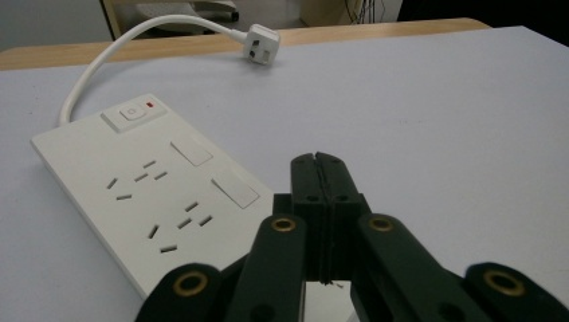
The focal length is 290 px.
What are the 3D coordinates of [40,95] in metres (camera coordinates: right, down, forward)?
(-0.214, -0.057, 0.253)

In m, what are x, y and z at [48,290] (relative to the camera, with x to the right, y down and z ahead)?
(-0.122, 0.067, 0.150)

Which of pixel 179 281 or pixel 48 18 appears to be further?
pixel 48 18

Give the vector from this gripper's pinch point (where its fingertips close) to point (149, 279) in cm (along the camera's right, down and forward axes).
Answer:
(-7.3, 4.8, 2.2)

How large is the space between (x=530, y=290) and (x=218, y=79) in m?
0.294

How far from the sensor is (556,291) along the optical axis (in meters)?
0.179

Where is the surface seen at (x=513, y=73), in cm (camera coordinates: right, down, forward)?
(30.8, -11.9, 39.0)

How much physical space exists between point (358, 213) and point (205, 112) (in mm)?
215

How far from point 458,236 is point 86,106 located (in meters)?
0.310

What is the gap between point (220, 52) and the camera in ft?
1.124

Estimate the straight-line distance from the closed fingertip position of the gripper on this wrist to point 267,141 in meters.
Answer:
0.136

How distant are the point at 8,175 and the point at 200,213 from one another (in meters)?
0.145

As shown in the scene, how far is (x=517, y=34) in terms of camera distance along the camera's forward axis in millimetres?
496

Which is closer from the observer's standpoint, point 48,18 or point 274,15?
point 48,18

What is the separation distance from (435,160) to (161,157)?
8.62 inches

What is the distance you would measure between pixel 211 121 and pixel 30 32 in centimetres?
130.8

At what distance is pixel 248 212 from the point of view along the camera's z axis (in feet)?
0.546

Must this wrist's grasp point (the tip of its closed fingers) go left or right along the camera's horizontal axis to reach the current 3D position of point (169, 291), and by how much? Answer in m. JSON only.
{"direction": "left", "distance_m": 0.032}

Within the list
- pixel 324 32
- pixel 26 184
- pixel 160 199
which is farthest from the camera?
pixel 324 32

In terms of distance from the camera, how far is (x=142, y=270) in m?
0.138

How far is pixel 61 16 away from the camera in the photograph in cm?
109.4

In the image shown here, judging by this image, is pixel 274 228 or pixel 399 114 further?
pixel 399 114

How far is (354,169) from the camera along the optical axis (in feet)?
0.766

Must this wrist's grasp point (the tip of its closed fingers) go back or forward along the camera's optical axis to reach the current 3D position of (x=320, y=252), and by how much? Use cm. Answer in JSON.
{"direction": "back", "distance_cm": 3.4}

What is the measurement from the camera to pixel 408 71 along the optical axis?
1.181 feet

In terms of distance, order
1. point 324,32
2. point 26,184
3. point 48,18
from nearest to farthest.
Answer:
point 26,184 < point 324,32 < point 48,18

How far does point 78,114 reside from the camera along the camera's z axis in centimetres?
24.1
